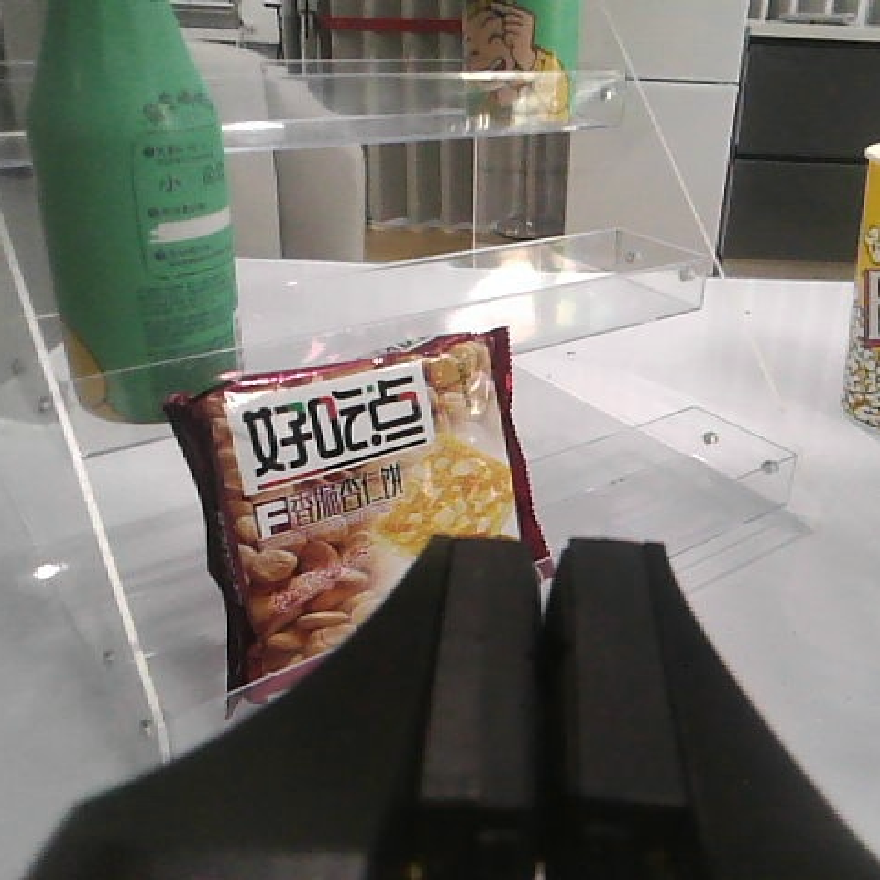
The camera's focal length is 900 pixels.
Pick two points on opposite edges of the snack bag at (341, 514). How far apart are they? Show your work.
Real size ≈ 13.7 cm
Opposite edges: (210, 545), (524, 472)
Apparent size = √((524 - 210)² + (545 - 472)²) = 322 px
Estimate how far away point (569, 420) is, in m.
0.609
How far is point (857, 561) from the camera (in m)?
0.469
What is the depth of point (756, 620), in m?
0.420
